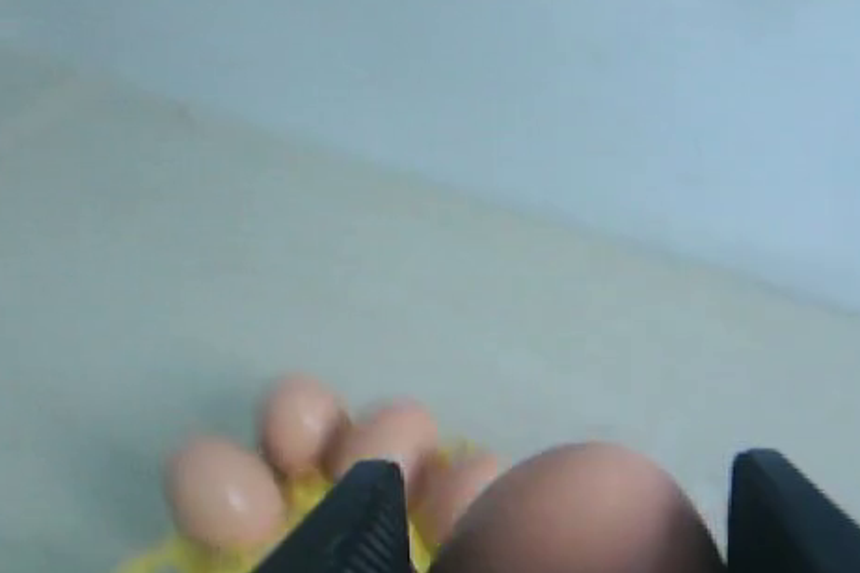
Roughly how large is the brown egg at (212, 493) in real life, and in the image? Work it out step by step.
True span ≈ 4.8 cm
Endpoints: (166, 493), (280, 493)
Apparent span = 280 − 166 = 114 px
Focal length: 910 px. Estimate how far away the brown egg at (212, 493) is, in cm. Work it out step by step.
Distance = focal length × true span / apparent span = 910 × 4.8 / 114 = 38.3 cm
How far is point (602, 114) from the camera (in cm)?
56.2
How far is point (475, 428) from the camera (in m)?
0.518
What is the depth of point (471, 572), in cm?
10.5
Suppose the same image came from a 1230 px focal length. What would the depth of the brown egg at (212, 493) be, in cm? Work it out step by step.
Distance = focal length × true span / apparent span = 1230 × 4.8 / 114 = 51.8 cm
